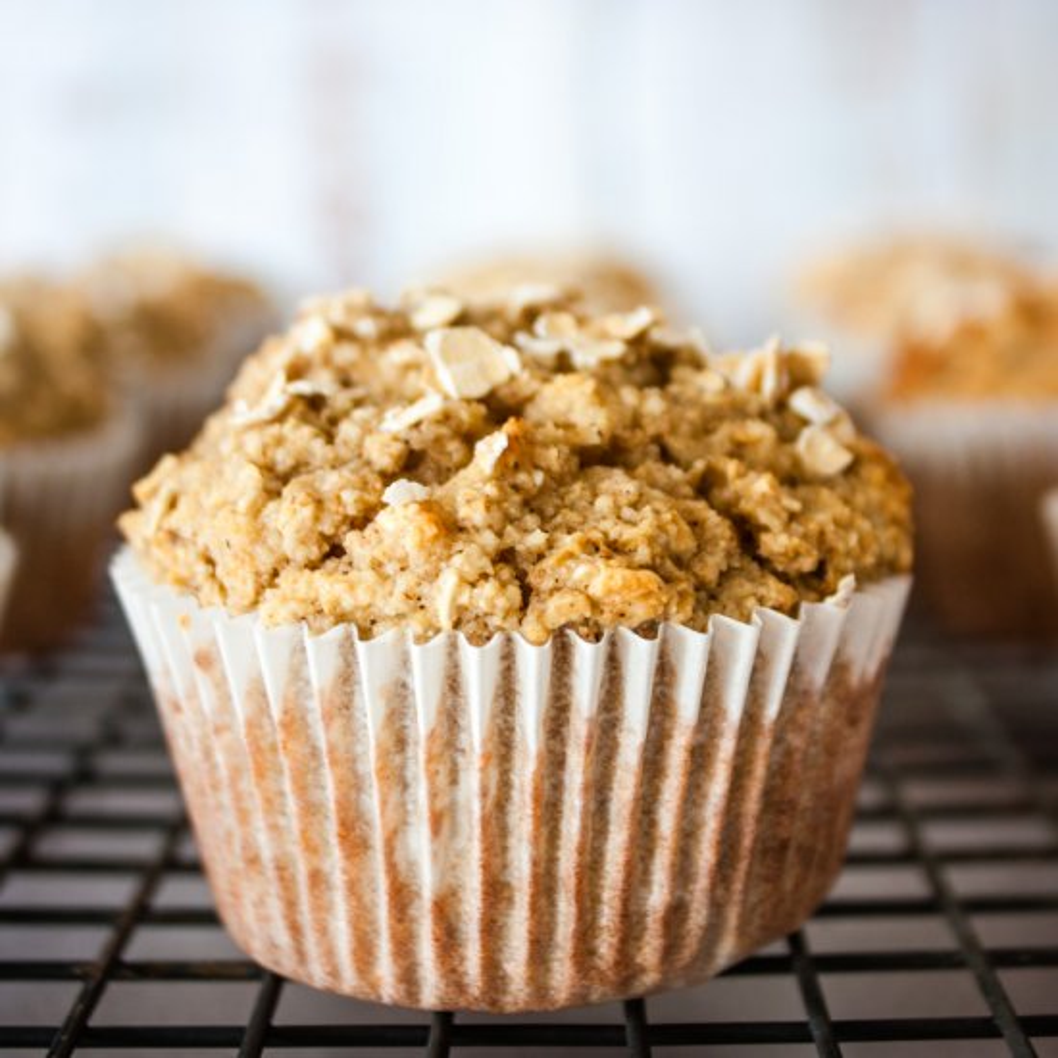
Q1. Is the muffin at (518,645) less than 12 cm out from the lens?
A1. No

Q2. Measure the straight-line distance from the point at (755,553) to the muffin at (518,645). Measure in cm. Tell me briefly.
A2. The straight-line distance between the point at (755,553) and the muffin at (518,645) is 2.5 cm.

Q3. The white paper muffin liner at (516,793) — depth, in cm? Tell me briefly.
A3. The white paper muffin liner at (516,793) lies at roughly 18.7 cm from the camera.

